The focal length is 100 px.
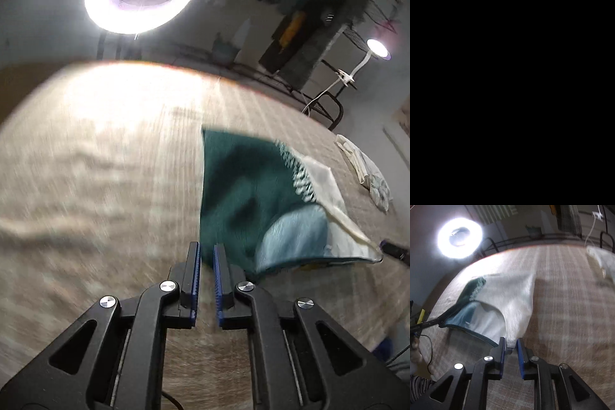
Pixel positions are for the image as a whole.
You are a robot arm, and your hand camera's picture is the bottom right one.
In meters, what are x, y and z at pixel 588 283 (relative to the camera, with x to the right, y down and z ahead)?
(0.187, -0.063, 0.178)

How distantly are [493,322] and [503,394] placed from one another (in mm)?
130

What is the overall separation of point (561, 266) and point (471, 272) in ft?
1.394

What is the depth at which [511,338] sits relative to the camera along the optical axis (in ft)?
0.386

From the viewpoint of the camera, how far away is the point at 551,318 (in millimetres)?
164

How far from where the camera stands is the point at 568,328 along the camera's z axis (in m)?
0.142

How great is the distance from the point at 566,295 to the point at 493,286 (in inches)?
6.68

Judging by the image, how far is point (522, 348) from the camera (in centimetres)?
8.9

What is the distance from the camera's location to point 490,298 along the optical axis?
20.9 centimetres

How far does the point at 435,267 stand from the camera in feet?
5.835

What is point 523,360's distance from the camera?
72mm

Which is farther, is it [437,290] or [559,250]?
[437,290]

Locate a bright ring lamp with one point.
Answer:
(460,238)

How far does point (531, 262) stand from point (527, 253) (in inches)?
3.57

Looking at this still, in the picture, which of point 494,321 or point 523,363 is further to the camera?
point 494,321

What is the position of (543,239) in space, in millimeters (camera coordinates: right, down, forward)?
(309, -670, 747)

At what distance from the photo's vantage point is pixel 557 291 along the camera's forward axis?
197mm

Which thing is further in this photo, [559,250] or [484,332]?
[559,250]
